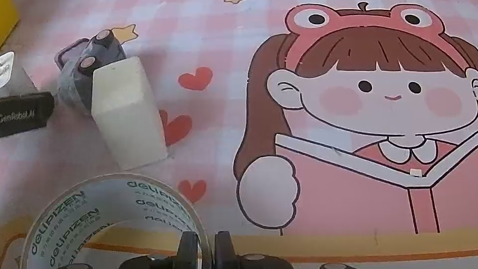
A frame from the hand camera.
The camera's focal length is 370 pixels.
Tell me the actual length of the small white block @ x=125, y=114.
(A) 9.8 cm (B) 6.3 cm
B
What's the camera depth reading for the small white block @ x=125, y=114?
(A) 28.8 cm (B) 65.3 cm (C) 19.1 cm (D) 43.3 cm
C
Is the small white block @ x=125, y=114's width under 1 cm?
(A) No (B) Yes
A
